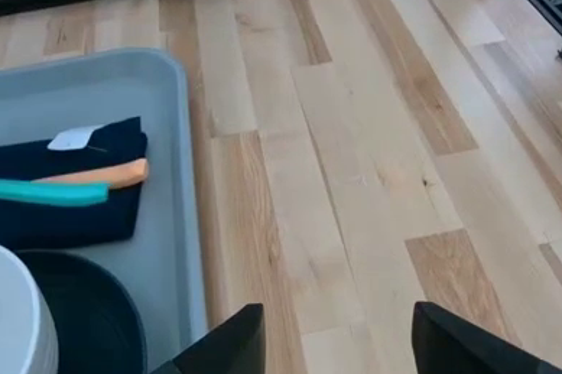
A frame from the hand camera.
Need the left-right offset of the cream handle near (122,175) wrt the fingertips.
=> left 15.2 cm
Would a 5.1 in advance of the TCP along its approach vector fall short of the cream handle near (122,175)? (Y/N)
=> Y
